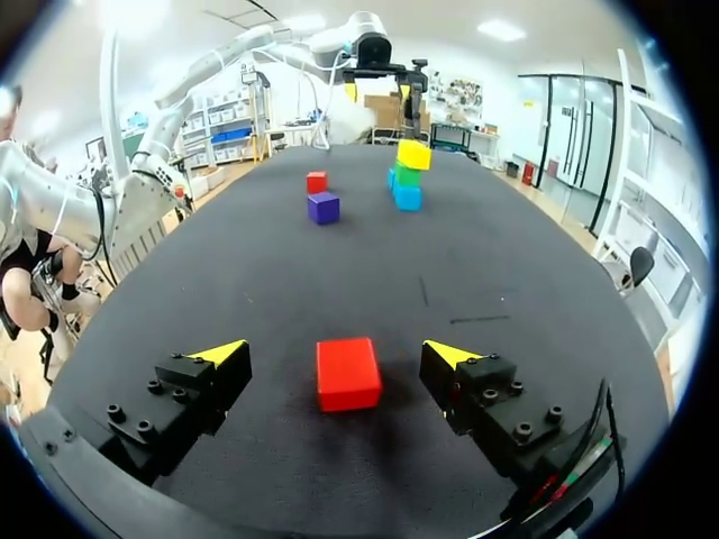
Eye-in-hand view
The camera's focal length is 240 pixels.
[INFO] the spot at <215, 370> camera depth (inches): 2.7
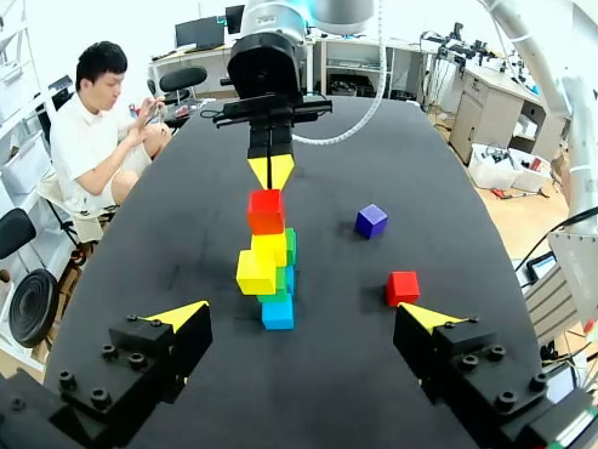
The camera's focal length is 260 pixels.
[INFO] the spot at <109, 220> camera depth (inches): 36.4
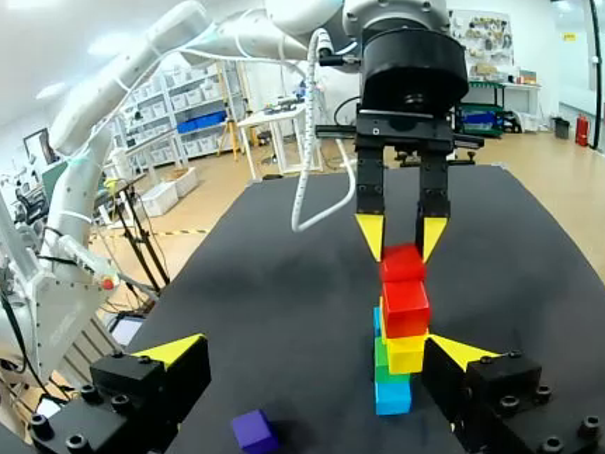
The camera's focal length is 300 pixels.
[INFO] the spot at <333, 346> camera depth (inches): 12.0
